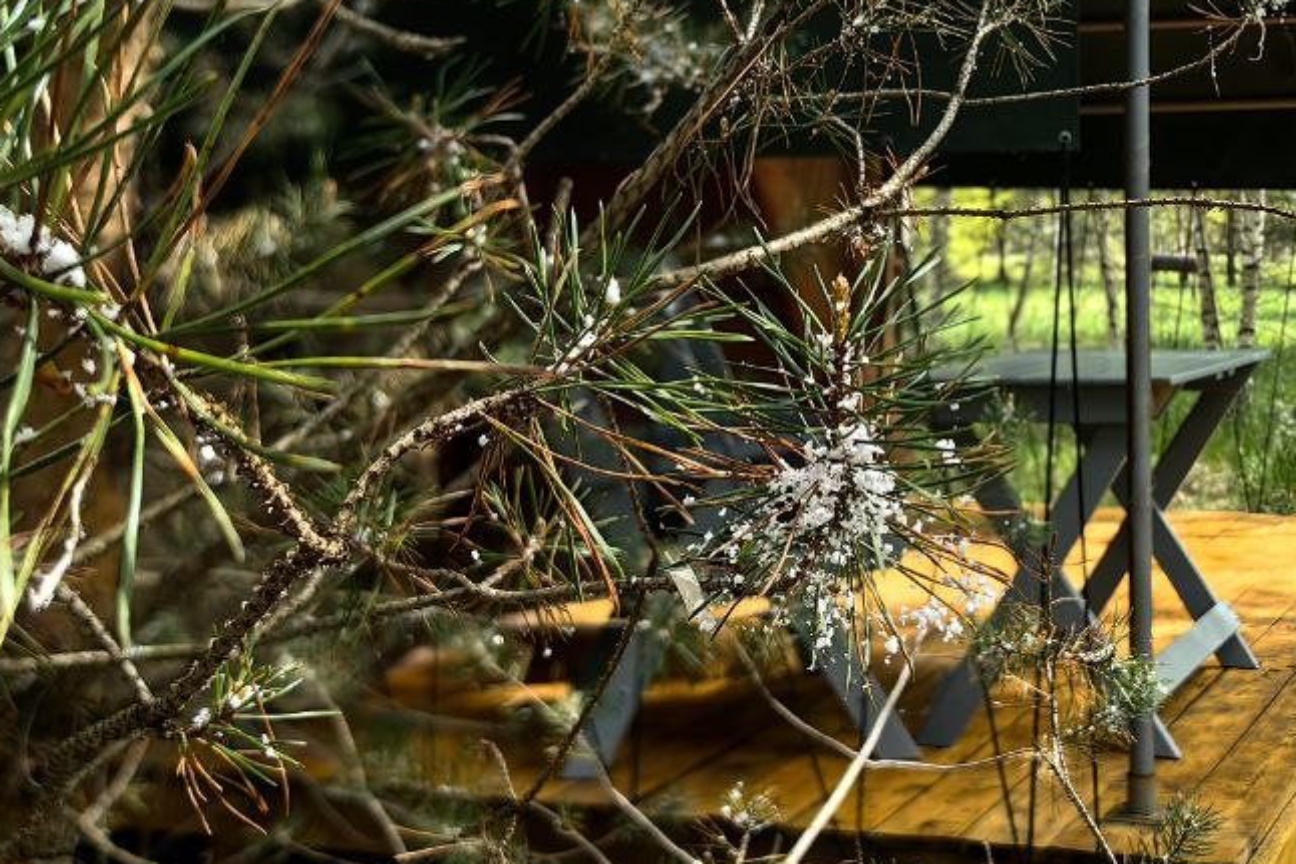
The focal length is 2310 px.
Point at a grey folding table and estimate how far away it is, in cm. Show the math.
Location: (1102, 472)
Edges: (951, 740), (1122, 349)
Apparent size = √((1122 - 951)² + (740 - 349)²) = 427 px
Actual size ≈ 86.2 cm
Distance = focal length · actual size / apparent size = 2310 · 86.2 / 427 = 466.3 cm
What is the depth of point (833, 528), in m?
2.60
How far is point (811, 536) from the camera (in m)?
2.62
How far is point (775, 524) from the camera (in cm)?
259.7
